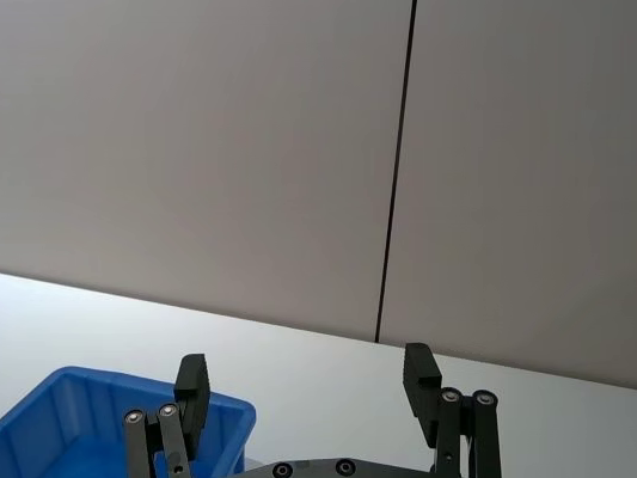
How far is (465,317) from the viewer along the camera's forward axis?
0.536 meters

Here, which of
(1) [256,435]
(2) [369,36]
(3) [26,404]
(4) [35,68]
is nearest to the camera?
(3) [26,404]

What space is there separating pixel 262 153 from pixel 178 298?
0.238m

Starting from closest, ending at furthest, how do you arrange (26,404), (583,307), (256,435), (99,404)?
(26,404), (99,404), (256,435), (583,307)

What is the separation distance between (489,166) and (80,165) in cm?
48.5

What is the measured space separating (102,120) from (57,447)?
36.6 cm

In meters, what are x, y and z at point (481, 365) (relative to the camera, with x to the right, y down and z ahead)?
(0.182, 0.142, 0.536)

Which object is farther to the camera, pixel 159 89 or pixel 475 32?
pixel 159 89

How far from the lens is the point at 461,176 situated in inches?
18.93

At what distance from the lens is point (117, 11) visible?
1.637ft

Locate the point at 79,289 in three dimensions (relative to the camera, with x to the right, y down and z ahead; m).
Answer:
(-0.333, 0.071, 0.634)

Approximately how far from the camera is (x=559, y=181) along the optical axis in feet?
1.510

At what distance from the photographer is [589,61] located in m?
0.419

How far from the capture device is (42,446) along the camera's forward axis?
36.1 centimetres

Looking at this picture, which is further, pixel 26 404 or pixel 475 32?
pixel 475 32

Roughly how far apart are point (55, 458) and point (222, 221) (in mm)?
297

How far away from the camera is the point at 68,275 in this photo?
0.655 metres

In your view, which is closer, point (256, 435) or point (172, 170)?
point (256, 435)

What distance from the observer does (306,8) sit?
1.500 ft

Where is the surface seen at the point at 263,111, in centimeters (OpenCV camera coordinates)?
(-5.9, -13.7, 50.4)

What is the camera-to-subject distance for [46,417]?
1.193 feet

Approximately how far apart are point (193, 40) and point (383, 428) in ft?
1.434

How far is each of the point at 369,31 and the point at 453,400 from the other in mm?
391
